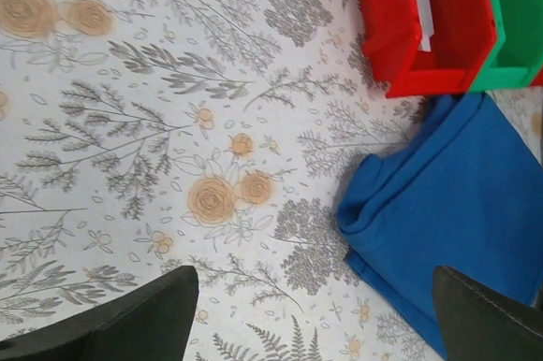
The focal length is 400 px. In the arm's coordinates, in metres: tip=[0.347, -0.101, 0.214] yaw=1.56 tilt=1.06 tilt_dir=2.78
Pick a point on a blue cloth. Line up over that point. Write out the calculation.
Blue cloth: at (453, 204)
Spot straight below the gripper: (186, 261)
Offset right in the picture ≈ 0.269 m
Offset up in the picture ≈ 0.059 m
Picture right, in the arm's axes = (cos(yaw), sin(yaw)) = (cos(1.56), sin(1.56)) = (0.011, 1.000)
Picture up, in the arm's axes = (-sin(yaw), cos(yaw)) = (-1.000, 0.011)
Move = offset right × picture right + offset up × picture up = 0.269 × (0.011, 1.000) + 0.059 × (-1.000, 0.011) = (-0.056, 0.270) m
Goal = tip + move = (0.347, -0.101) + (-0.056, 0.270) = (0.291, 0.169) m
Length of the move = √((-0.056)² + 0.270²) = 0.276 m
Lined up to begin with (within 0.02 m)? 0.276 ≥ 0.02, so no
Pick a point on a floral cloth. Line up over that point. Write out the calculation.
Floral cloth: at (155, 120)
Spot straight below the gripper: (186, 261)
Offset right in the picture ≈ -0.027 m
Offset up in the picture ≈ 0.110 m
Picture right, in the arm's axes = (cos(yaw), sin(yaw)) = (cos(1.56), sin(1.56)) = (0.011, 1.000)
Picture up, in the arm's axes = (-sin(yaw), cos(yaw)) = (-1.000, 0.011)
Move = offset right × picture right + offset up × picture up = -0.027 × (0.011, 1.000) + 0.110 × (-1.000, 0.011) = (-0.110, -0.026) m
Goal = tip + move = (0.347, -0.101) + (-0.110, -0.026) = (0.237, -0.127) m
Length of the move = √((-0.110)² + (-0.026)²) = 0.113 m
Lined up to begin with (within 0.02 m)? 0.113 ≥ 0.02, so no
